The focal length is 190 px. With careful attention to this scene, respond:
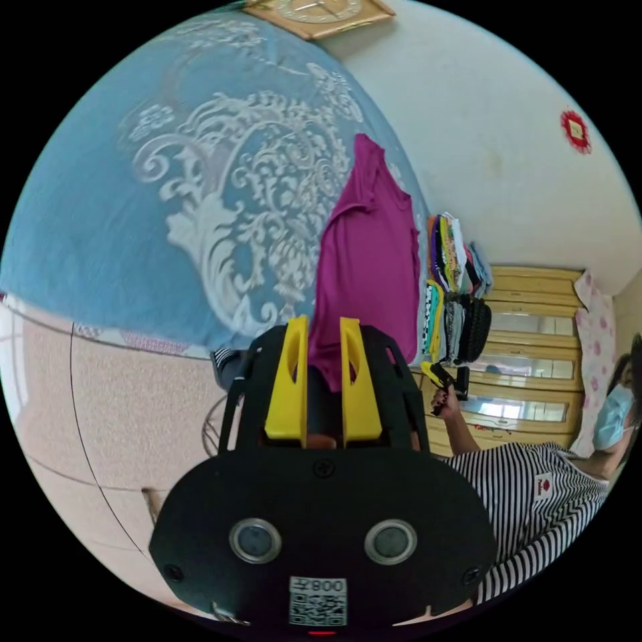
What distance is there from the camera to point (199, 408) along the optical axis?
3.524 feet

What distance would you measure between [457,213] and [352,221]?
208.4 cm

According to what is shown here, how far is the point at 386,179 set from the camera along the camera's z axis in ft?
2.512

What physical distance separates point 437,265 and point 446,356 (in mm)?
987

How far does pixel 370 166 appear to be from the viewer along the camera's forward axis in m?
0.615

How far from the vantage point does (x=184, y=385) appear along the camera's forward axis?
0.998 meters

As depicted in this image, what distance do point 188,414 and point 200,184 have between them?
1369 mm

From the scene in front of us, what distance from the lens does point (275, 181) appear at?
1.074 feet

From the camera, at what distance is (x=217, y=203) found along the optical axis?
9.66 inches

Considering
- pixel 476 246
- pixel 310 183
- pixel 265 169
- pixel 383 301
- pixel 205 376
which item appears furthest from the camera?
pixel 476 246

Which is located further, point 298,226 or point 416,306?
point 416,306

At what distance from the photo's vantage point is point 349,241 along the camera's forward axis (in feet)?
1.807

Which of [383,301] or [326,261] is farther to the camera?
[383,301]

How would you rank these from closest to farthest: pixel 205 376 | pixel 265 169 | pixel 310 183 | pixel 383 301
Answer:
pixel 265 169 → pixel 310 183 → pixel 383 301 → pixel 205 376

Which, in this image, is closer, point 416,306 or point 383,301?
point 383,301

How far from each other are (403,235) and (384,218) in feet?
0.939

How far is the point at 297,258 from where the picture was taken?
1.282 feet

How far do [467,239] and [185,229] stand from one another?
305.2 centimetres

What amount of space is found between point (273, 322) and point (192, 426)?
1307 millimetres

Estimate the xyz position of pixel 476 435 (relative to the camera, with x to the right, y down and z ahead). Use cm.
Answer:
(250.7, 177.2, 216.2)

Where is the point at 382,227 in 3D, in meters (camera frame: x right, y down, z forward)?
(0.257, -0.443, 0.743)

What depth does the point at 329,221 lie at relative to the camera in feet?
1.505

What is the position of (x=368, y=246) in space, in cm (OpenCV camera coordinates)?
(16.7, -30.2, 65.6)
